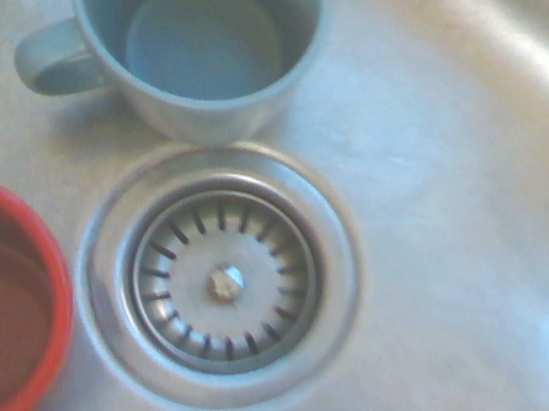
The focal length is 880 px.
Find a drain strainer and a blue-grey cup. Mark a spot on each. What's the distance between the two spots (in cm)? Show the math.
Drain strainer: pixel (223, 271), depth ≈ 39.5 cm
Blue-grey cup: pixel (200, 18), depth ≈ 38.5 cm
Difference across the image ≈ 11.0 cm
Depth difference = 39.5 - 38.5 = 1.0 cm
Straight-line distance = √(difference across the image² + depth difference²) = √(11.0² + 1.0²) = 11.0 cm
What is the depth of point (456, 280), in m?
0.40
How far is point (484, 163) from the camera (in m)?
0.41
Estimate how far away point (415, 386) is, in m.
0.39
